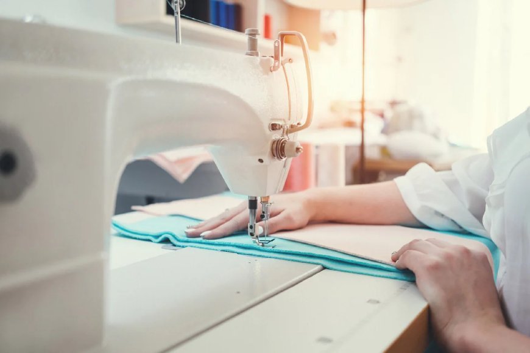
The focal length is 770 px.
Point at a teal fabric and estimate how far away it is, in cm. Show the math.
Position in the image: (280, 248)
Edge pixels: (113, 224), (496, 266)
Size in the image = √((496 − 113)² + (266 − 224)²) = 385 px
True size ≈ 46.6 cm
Distance = focal length × true size ÷ size in the image = 770 × 46.6 ÷ 385 = 93.2 cm
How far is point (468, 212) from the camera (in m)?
1.041
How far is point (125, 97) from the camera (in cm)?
70.0
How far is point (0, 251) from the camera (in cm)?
62.0
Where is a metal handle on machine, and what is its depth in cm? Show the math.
Position in the image: (308, 73)
Edge pixels: (287, 31), (306, 127)
Size in the image = √((306 − 287)² + (127 − 31)²) = 98 px
True size ≈ 11.6 cm
Distance = focal length × true size ÷ size in the image = 770 × 11.6 ÷ 98 = 91.1 cm
